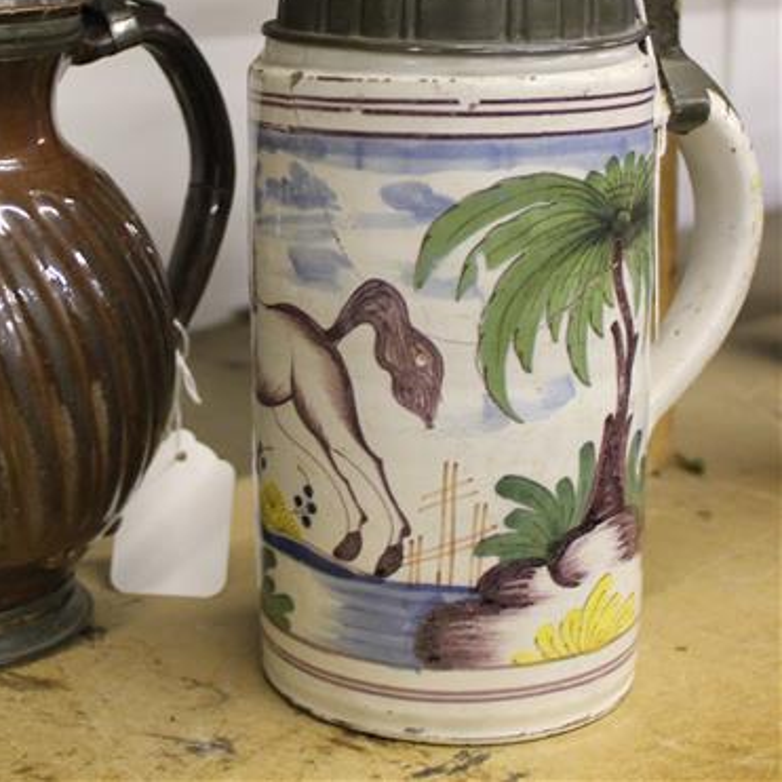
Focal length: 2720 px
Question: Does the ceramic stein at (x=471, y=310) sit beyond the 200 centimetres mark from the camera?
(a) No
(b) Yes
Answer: (a)

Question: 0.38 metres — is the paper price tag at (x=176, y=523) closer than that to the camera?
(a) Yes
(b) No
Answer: (b)

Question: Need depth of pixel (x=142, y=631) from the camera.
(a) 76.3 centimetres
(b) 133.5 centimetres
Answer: (a)

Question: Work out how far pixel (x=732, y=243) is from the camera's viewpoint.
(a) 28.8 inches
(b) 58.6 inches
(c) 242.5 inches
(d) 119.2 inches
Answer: (a)

